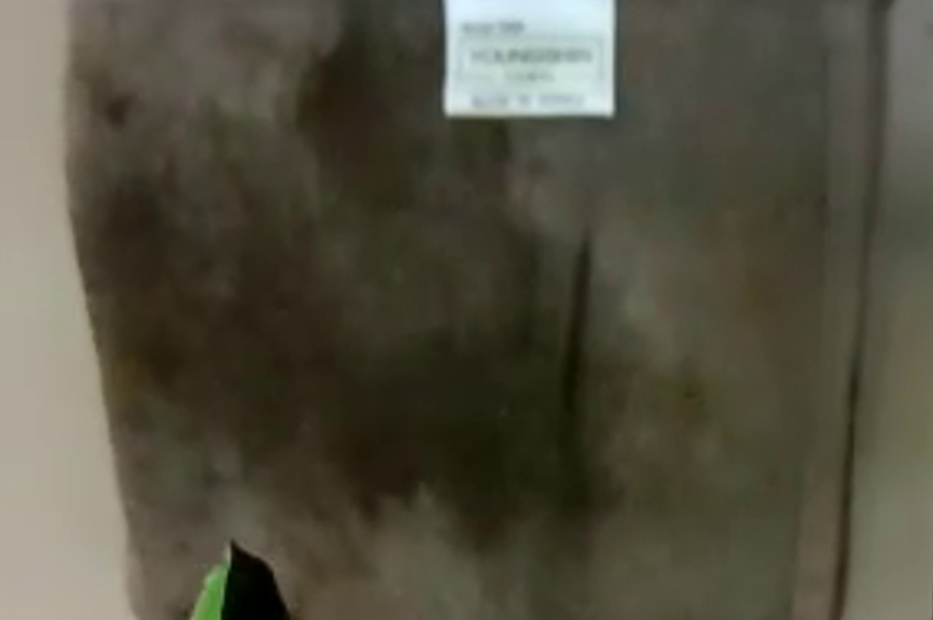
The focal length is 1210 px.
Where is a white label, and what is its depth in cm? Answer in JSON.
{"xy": [525, 47], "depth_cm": 21.4}
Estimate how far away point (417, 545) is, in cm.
23.7
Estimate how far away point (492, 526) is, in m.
0.233
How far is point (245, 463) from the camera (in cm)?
24.0
